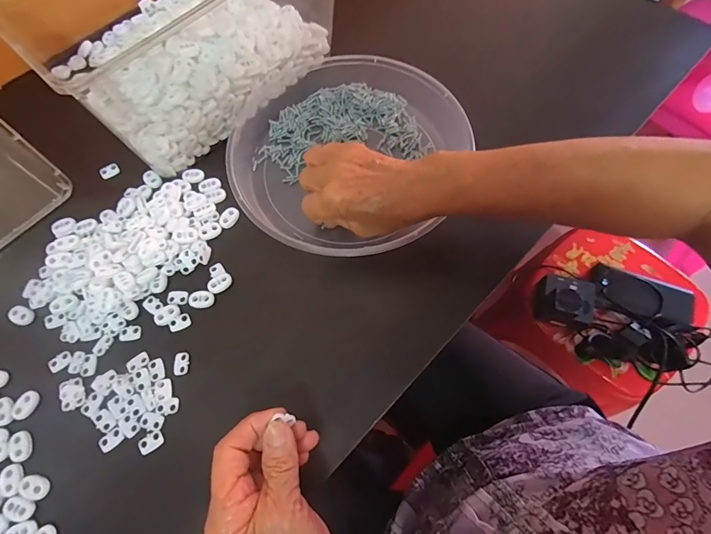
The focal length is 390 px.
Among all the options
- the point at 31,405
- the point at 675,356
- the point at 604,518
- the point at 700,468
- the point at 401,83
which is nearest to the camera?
the point at 700,468

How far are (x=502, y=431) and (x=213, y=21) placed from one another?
1.879ft

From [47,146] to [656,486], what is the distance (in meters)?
0.553

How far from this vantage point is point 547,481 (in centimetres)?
29.9

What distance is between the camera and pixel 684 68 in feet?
1.501

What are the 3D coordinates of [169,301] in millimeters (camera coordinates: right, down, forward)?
(-170, 32, 352)

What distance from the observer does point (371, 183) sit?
0.977ft

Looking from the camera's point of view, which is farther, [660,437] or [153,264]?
[660,437]

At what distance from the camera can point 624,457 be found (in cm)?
34.5

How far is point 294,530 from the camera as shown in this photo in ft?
0.748

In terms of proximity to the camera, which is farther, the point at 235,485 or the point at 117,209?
the point at 117,209

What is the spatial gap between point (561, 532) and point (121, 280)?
0.383 metres

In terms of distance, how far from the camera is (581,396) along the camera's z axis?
0.460 m

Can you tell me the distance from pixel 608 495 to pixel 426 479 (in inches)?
8.72

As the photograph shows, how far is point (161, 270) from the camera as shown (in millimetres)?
359

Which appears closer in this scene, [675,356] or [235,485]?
[235,485]

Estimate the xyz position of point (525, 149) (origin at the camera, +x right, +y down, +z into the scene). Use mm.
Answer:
(122, -84, 277)

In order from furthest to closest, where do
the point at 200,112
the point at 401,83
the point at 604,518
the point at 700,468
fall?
1. the point at 401,83
2. the point at 200,112
3. the point at 604,518
4. the point at 700,468

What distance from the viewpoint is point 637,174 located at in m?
0.246

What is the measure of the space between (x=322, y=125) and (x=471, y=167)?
20.7cm

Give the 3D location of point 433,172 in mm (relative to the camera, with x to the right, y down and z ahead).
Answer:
(59, -71, 292)

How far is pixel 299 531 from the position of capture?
22.9cm

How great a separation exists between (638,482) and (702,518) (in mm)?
29
